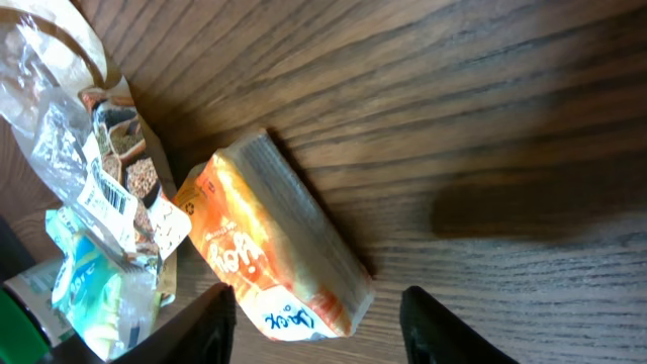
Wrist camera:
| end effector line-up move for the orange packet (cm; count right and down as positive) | [-1.7, -1.0] |
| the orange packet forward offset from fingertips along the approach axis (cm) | 1.6 |
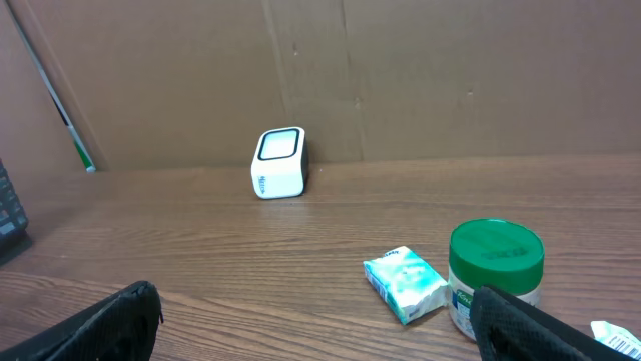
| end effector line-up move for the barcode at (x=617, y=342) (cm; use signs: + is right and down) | [19.5, 11.4] |
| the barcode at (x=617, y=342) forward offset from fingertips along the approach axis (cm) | 7.8 |
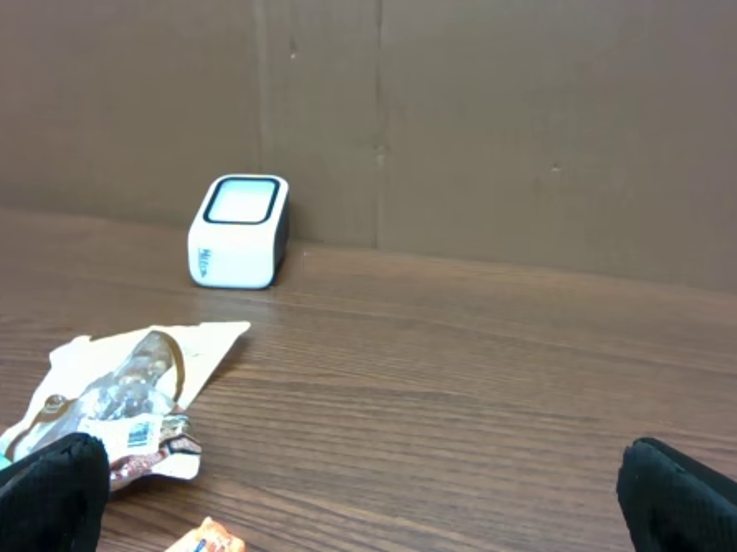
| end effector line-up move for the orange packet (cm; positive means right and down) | [-6.9, 13.7] |
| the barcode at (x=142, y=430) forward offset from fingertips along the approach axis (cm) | 17.3 |
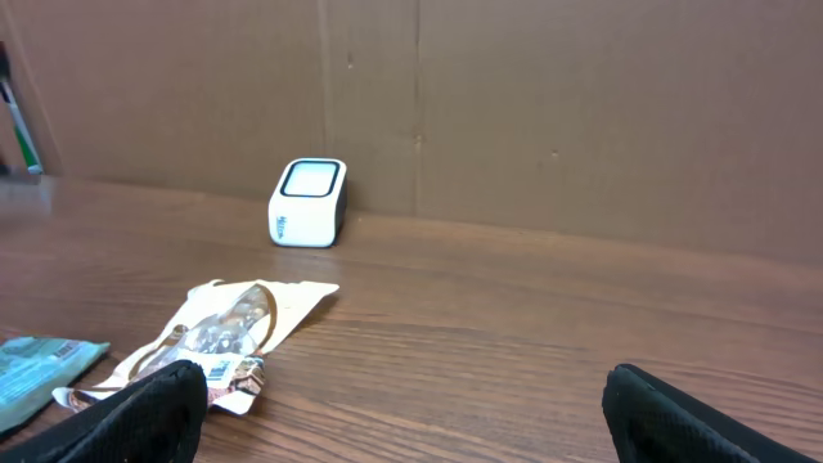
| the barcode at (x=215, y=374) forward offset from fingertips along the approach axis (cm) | 15.7 |
